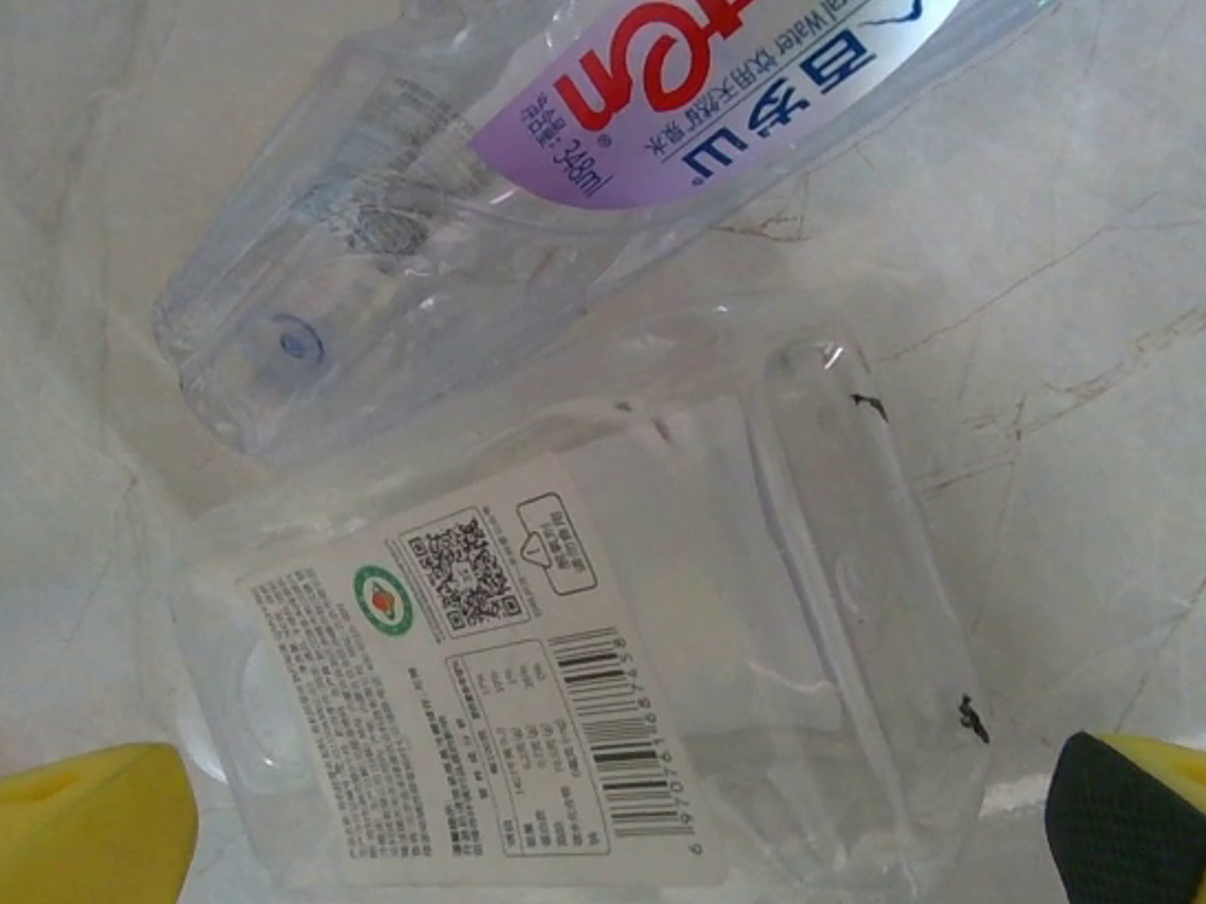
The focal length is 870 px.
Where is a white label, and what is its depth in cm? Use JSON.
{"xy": [481, 706], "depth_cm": 13.3}
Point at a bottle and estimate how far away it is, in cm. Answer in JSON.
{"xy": [580, 91], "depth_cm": 10.0}
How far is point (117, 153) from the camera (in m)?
0.242
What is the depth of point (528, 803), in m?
0.130
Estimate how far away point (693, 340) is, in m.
0.158
